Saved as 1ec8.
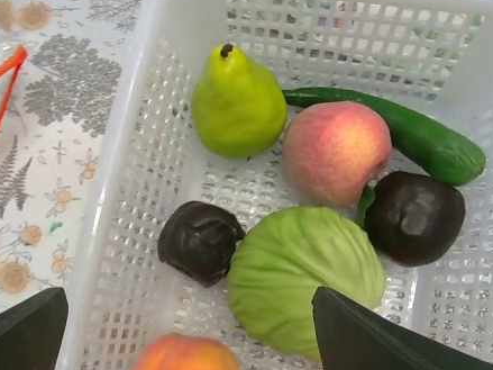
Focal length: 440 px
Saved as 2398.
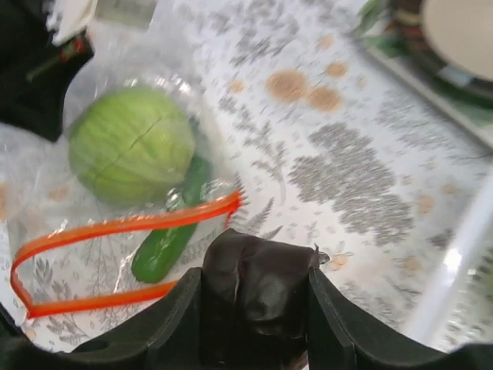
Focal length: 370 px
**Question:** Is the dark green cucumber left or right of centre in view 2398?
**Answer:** left

